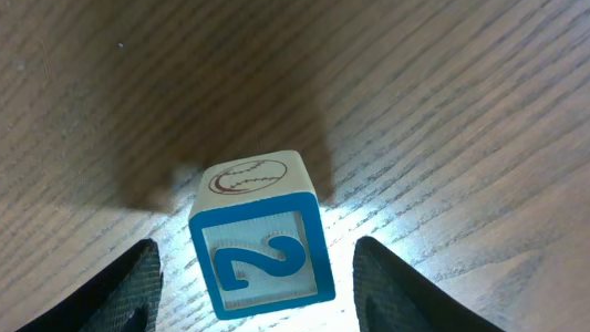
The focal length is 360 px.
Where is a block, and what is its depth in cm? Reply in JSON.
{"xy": [254, 215], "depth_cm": 7.8}
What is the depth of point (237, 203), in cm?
7.8
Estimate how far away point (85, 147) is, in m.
0.107
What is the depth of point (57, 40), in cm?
9.9
